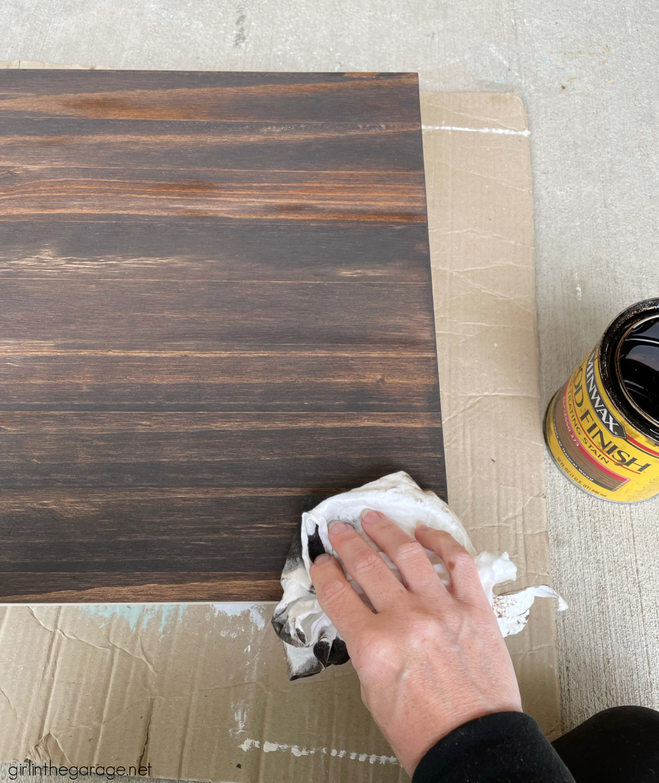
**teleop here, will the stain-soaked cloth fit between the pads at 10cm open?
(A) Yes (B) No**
B

